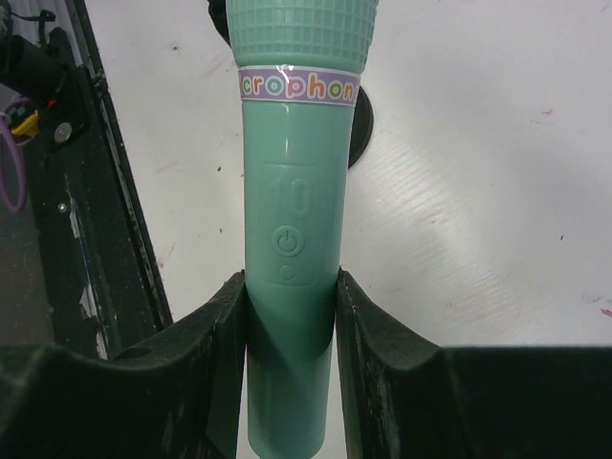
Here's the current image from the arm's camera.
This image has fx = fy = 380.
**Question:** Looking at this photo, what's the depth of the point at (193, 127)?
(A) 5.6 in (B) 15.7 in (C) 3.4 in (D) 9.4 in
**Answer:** (B)

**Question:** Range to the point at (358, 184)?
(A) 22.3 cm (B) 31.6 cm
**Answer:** (B)

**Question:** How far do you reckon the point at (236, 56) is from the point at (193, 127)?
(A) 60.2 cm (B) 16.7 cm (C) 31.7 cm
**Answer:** (C)

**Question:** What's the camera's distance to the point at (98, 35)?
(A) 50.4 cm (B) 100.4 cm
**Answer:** (A)

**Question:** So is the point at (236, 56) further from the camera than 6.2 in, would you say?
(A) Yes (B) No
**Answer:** (B)

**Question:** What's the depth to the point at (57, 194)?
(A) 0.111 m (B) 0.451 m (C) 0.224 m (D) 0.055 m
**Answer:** (B)

